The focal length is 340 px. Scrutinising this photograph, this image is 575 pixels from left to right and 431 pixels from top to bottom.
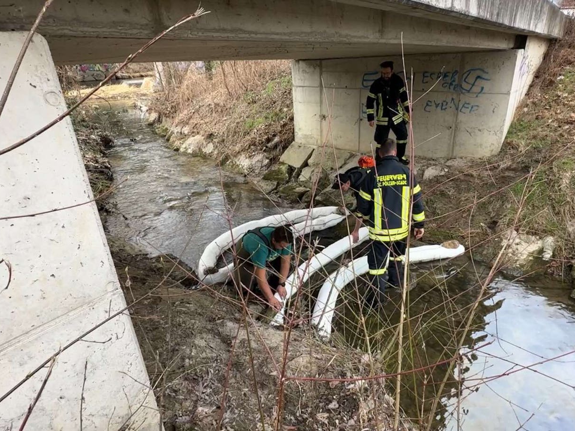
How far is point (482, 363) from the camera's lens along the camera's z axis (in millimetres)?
3156

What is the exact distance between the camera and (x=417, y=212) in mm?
3822

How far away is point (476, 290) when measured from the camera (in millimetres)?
4206

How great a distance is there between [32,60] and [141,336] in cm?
199

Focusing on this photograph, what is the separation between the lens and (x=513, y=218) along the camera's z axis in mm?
4848

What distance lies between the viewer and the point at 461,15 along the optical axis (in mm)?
3083

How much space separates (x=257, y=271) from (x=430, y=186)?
4.23m

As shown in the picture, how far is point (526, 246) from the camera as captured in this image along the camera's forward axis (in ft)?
14.9

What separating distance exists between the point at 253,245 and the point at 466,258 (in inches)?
129

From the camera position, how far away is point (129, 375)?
1822 mm

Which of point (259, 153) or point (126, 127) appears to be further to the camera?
point (126, 127)

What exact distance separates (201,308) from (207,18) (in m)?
2.43

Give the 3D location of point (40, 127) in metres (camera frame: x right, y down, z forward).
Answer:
(-0.97, -0.35, 1.43)

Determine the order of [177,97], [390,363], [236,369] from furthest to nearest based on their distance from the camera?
1. [177,97]
2. [390,363]
3. [236,369]

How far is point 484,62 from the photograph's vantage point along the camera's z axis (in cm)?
568

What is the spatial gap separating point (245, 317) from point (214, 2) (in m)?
2.03

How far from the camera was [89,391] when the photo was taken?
1704 millimetres

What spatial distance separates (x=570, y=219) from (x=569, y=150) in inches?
60.1

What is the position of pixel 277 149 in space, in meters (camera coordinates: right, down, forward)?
(-0.25, -1.81, 9.47)

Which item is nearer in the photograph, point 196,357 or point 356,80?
point 196,357

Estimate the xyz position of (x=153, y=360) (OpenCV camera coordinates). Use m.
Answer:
(-0.92, 1.01, 2.45)

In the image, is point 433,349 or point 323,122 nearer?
point 433,349

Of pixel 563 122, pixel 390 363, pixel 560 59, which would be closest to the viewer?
pixel 390 363
